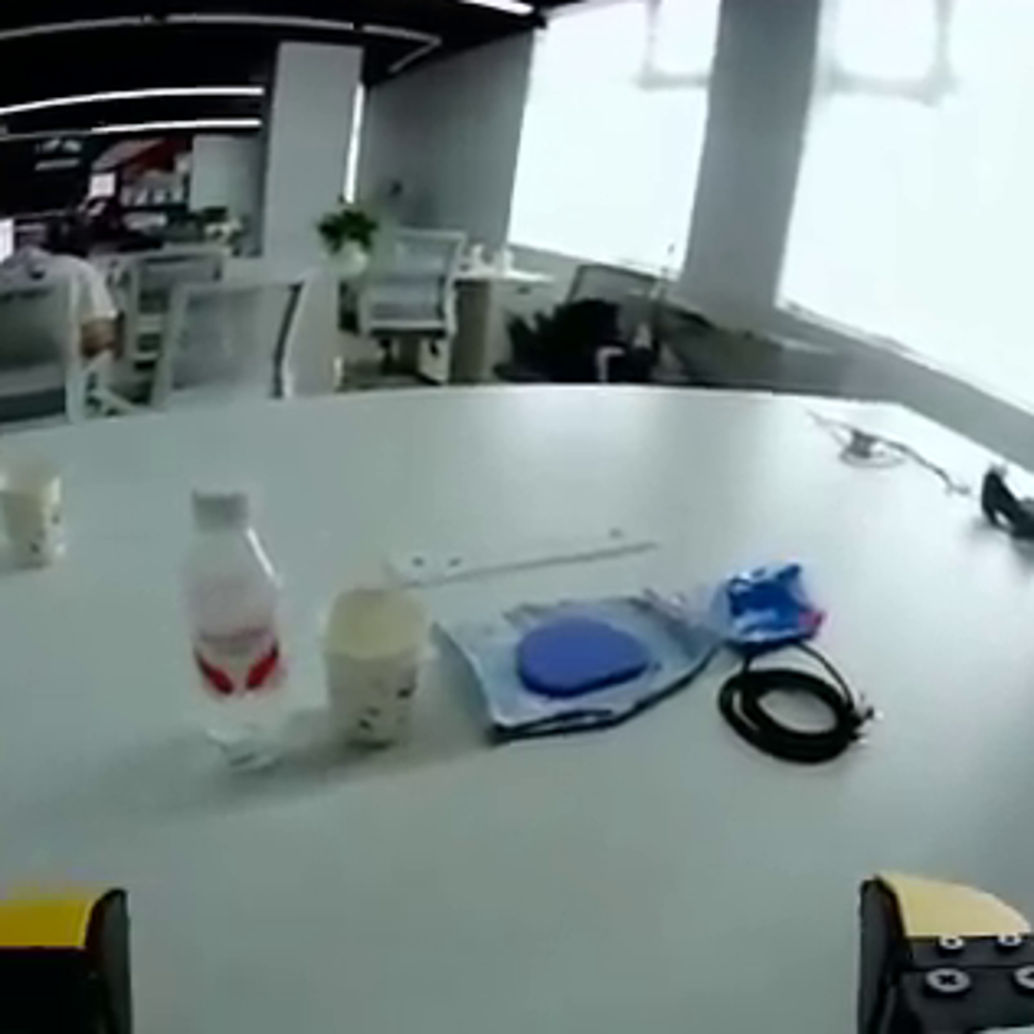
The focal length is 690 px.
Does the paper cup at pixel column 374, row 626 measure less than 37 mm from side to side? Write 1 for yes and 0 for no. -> 0
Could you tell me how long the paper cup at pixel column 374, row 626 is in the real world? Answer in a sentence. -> I'd say 97 mm.
